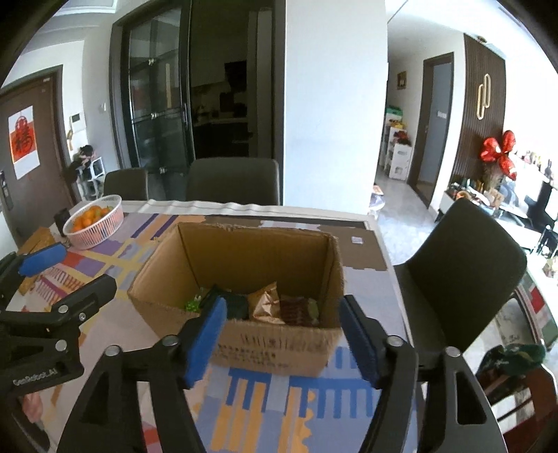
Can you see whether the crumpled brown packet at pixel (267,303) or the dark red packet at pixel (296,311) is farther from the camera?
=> the dark red packet
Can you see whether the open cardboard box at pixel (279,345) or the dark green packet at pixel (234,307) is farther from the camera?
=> the dark green packet
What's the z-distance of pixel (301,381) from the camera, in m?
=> 0.253 m
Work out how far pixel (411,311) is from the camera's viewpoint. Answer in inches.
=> 23.0 in
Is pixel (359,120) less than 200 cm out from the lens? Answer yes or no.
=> yes
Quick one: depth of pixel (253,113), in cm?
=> 138.8 cm
